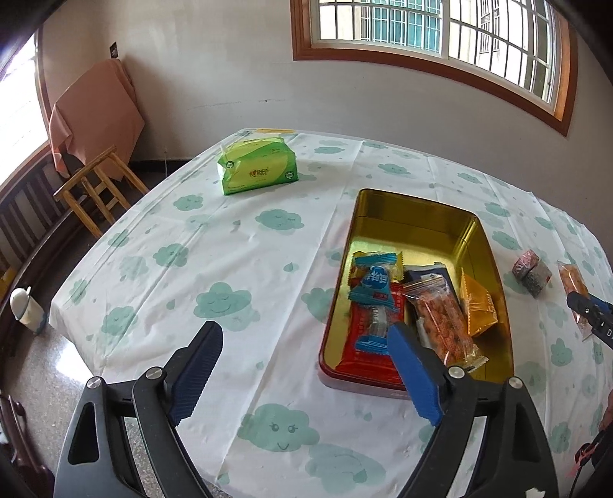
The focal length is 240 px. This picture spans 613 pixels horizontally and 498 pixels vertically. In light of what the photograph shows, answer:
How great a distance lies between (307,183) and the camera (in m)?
0.395

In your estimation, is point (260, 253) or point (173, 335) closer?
point (173, 335)

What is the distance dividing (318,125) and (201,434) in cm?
134.7

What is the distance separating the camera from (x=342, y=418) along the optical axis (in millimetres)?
165

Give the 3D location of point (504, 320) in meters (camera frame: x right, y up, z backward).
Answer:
(0.192, -0.057, -0.163)

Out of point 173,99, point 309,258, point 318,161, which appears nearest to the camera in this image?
point 309,258

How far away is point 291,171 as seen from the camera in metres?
0.384

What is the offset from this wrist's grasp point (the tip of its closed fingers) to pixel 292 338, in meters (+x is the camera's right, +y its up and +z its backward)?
(-0.012, -0.040, -0.087)

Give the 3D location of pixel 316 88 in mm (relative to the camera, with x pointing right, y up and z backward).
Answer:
(61, 897, -995)

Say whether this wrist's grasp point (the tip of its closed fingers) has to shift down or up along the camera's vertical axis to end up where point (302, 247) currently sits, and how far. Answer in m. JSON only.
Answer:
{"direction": "up", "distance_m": 0.051}

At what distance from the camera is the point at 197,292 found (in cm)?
25.5

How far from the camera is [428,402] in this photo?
0.063m

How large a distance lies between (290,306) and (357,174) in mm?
294

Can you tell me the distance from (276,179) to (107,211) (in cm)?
92.8

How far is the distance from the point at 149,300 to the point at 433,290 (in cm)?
32.1

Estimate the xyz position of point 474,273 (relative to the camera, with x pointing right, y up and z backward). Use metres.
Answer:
(0.221, -0.017, -0.252)

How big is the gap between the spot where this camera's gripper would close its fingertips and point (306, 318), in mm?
103

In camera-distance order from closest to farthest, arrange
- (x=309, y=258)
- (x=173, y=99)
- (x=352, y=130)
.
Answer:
(x=309, y=258) → (x=352, y=130) → (x=173, y=99)

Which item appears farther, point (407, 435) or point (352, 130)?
point (352, 130)

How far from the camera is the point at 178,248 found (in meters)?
0.304

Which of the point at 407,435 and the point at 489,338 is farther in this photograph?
the point at 489,338

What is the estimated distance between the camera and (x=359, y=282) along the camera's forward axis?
22.0cm

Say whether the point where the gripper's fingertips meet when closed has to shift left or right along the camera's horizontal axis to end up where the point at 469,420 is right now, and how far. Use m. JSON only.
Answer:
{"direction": "right", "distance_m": 0.048}

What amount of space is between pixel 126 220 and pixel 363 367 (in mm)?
477

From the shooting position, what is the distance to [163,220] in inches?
13.88

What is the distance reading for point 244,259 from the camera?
286 millimetres

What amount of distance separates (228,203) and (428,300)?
324mm
